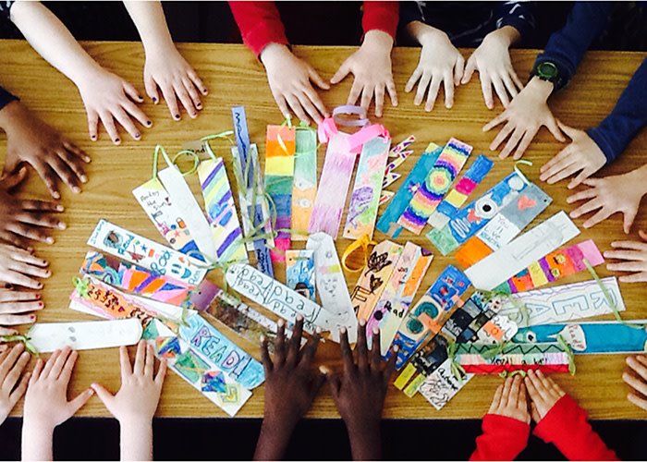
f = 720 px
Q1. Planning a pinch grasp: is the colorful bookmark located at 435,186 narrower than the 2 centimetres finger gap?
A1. No

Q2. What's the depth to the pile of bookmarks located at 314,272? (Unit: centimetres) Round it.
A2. 123 centimetres

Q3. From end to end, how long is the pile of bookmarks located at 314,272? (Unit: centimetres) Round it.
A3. 90 centimetres

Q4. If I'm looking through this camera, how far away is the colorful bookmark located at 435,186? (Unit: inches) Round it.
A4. 50 inches

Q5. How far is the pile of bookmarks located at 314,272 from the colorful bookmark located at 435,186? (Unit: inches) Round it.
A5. 10 inches

